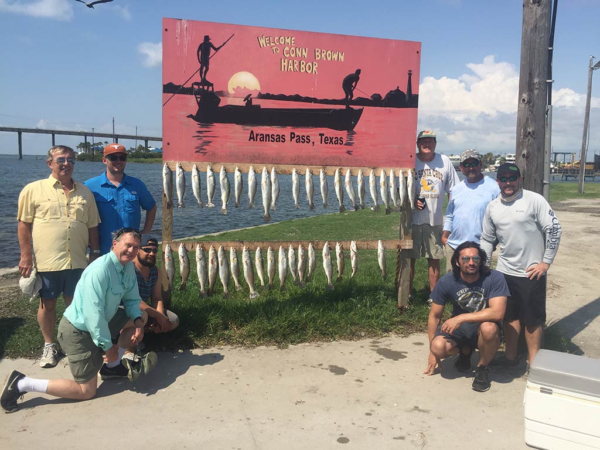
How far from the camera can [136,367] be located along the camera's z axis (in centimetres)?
392

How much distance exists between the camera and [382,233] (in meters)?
13.1

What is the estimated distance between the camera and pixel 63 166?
14.1 ft

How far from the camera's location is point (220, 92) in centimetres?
507

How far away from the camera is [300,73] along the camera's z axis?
207 inches

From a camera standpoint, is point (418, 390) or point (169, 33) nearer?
point (418, 390)

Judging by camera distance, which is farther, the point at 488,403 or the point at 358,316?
the point at 358,316

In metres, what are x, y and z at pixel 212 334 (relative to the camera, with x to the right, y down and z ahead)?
(-0.96, 1.21, 5.05)

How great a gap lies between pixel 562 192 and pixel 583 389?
2946 centimetres

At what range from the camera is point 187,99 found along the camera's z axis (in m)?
4.99

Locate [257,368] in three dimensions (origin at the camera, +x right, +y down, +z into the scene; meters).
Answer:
(-0.41, 1.39, 4.44)

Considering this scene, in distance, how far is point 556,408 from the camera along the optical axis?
2.97 metres

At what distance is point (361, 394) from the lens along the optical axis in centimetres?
398

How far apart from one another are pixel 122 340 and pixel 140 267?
0.73 meters

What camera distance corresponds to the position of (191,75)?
16.3ft

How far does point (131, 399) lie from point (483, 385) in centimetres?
305

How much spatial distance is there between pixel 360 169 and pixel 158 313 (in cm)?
276

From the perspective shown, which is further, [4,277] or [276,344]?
[4,277]

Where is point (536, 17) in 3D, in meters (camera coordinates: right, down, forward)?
(2.52, -2.20, 4.88)

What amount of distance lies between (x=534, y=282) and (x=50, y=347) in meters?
4.71

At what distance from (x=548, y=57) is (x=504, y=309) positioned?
9.16 ft

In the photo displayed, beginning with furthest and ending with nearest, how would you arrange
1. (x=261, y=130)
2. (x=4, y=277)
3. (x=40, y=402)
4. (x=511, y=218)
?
(x=4, y=277)
(x=261, y=130)
(x=511, y=218)
(x=40, y=402)

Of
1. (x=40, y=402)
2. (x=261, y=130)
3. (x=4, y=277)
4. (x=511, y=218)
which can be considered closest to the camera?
(x=40, y=402)
